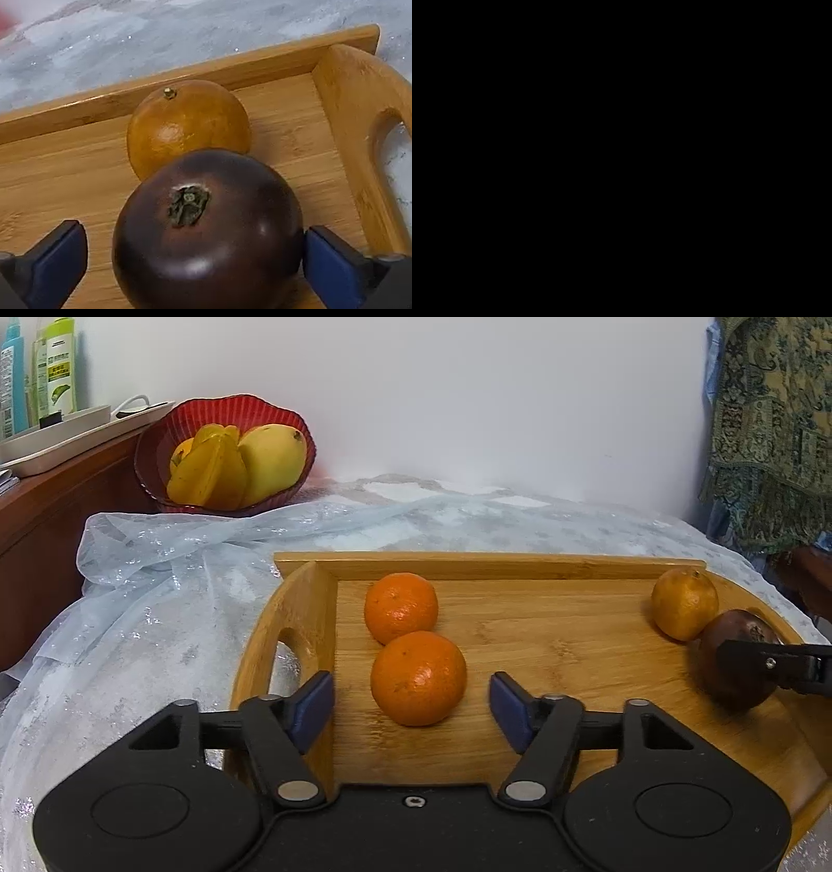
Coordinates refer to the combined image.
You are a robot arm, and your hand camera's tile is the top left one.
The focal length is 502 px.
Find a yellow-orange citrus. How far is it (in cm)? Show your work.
Location: (188, 125)
Endpoints: (126, 140), (245, 109)
Size in the image = sqrt((245 - 126)^2 + (140 - 109)^2) = 123 px
True size ≈ 5.1 cm
Distance = focal length * true size / size in the image = 502 * 5.1 / 123 = 20.8 cm
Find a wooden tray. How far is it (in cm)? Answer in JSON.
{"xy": [13, 179], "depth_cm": 27.0}
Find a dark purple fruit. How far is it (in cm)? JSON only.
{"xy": [209, 246], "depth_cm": 14.3}
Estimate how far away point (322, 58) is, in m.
0.267
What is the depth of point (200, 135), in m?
0.195
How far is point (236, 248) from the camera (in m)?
0.141
